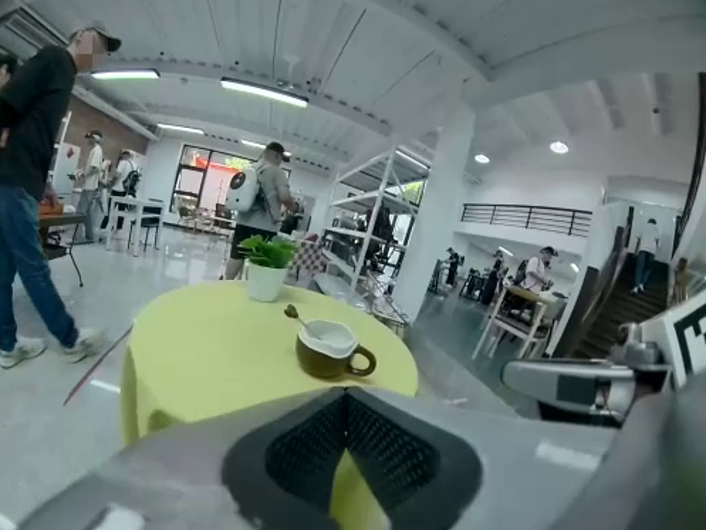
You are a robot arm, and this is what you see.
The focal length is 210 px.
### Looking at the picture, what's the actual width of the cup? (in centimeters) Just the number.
10.5

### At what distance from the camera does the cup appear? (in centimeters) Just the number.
28.9

